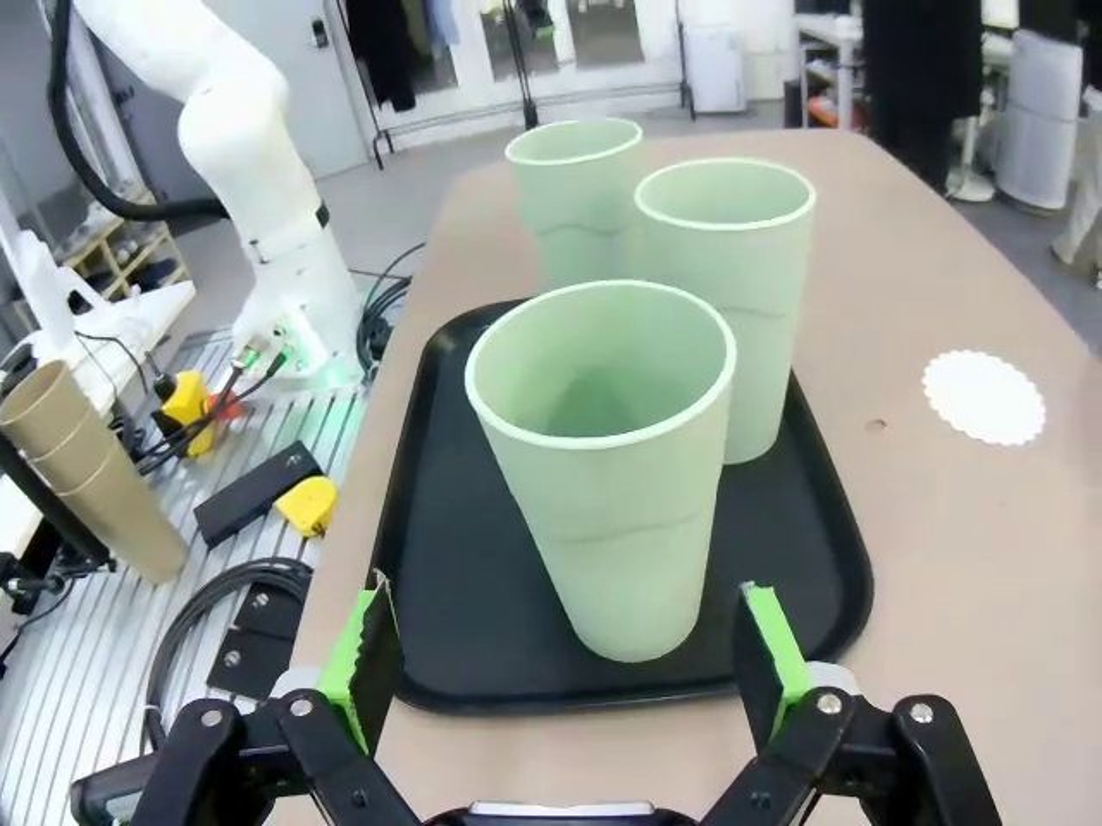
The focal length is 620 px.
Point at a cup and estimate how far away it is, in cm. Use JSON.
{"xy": [598, 382], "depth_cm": 25.1}
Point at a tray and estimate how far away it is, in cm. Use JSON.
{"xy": [491, 646], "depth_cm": 29.6}
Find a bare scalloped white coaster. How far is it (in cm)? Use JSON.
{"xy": [982, 394], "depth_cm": 36.3}
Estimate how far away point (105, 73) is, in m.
3.203
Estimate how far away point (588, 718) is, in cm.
26.8
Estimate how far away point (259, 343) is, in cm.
72.2
